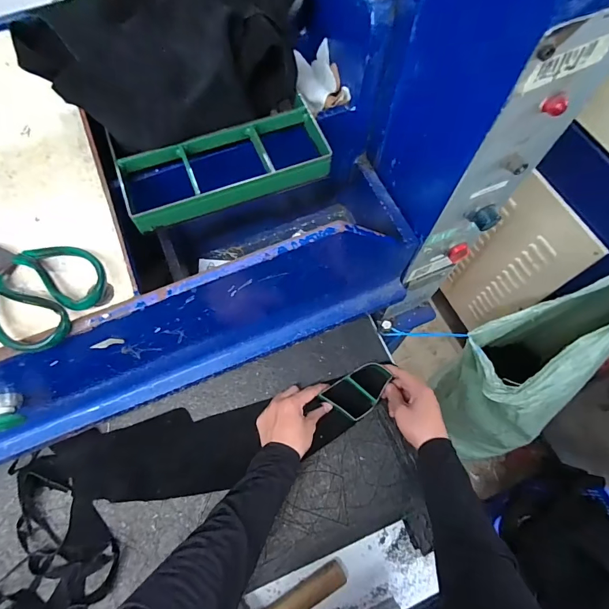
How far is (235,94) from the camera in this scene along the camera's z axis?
0.35 m

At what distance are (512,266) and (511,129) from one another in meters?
1.02

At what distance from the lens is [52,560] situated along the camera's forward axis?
50.0 cm

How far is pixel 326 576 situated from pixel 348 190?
1.837ft

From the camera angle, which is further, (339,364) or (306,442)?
(339,364)

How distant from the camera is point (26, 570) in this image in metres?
0.50

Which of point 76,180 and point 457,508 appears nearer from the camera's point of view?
point 76,180

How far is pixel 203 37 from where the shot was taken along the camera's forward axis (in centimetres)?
34.1

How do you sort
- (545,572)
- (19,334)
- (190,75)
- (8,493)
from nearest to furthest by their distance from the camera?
(19,334), (190,75), (8,493), (545,572)

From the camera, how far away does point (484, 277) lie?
1.36m

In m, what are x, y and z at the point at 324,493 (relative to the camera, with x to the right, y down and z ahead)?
(0.030, 0.289, 0.557)

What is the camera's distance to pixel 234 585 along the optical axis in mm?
382

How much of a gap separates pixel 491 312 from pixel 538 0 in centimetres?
127.0

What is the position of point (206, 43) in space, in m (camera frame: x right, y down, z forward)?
(-0.088, -0.230, 0.340)

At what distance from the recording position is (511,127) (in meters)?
0.32

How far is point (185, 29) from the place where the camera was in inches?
13.66

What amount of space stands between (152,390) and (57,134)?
12.36 inches

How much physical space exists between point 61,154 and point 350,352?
0.48 meters

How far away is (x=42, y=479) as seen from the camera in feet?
1.71

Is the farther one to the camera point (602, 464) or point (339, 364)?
point (602, 464)

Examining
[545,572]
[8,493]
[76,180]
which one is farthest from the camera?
[545,572]

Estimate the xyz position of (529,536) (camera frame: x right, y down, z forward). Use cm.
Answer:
(66.8, 69.2, 111.3)

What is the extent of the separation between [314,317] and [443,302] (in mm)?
1208
